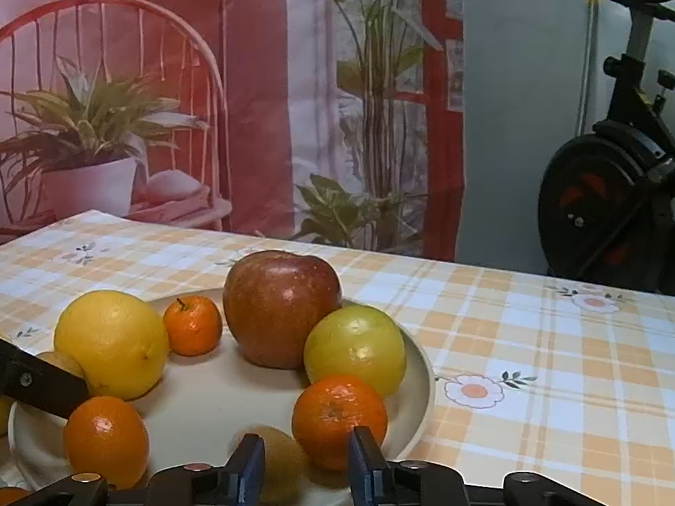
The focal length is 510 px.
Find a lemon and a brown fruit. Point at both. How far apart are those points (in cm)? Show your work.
Lemon: at (113, 332), depth ≈ 22.5 cm
Brown fruit: at (276, 295), depth ≈ 24.5 cm
Difference across the image ≈ 7.7 cm
Depth difference = 24.5 - 22.5 = 2.0 cm
Total distance = √(difference across the image² + depth difference²) = √(7.7² + 2.0²) = 8.0 cm
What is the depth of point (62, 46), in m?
0.562
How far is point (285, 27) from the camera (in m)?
0.706
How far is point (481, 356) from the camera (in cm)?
28.1
